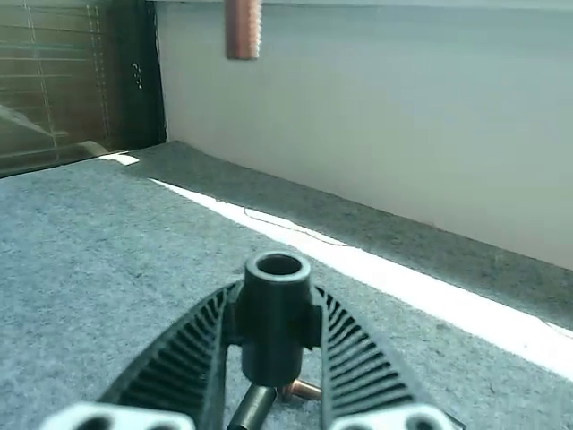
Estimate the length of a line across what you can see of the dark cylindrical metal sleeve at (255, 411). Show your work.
Physical size ~ 1.7 cm
Opposite edges: (240, 403), (265, 416)
Size in the image = sqrt((265 - 240)**2 + (416 - 403)**2) = 28 px
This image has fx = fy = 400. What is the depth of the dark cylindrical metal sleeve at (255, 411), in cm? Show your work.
Depth = focal length * physical size / size in the image = 400 * 1.7 / 28 = 24.3 cm
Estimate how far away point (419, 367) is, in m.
0.296
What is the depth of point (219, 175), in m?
0.636
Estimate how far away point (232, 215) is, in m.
0.510
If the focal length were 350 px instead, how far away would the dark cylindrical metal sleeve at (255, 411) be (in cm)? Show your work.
Depth = focal length * physical size / size in the image = 350 * 1.7 / 28 = 21.2 cm
